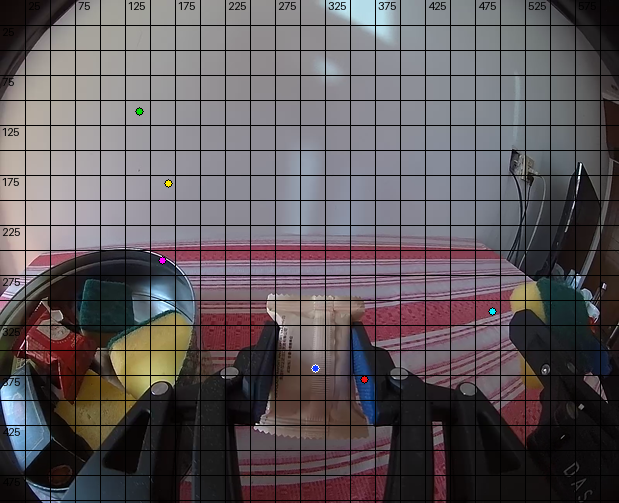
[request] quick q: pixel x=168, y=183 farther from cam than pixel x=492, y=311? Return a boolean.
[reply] true
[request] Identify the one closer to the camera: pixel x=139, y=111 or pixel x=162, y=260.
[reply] pixel x=162, y=260
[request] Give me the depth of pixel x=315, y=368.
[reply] around 100 mm
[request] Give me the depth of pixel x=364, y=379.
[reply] around 82 mm
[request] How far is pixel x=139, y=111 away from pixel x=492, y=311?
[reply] around 619 mm
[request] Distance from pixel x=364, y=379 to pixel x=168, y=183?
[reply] around 397 mm
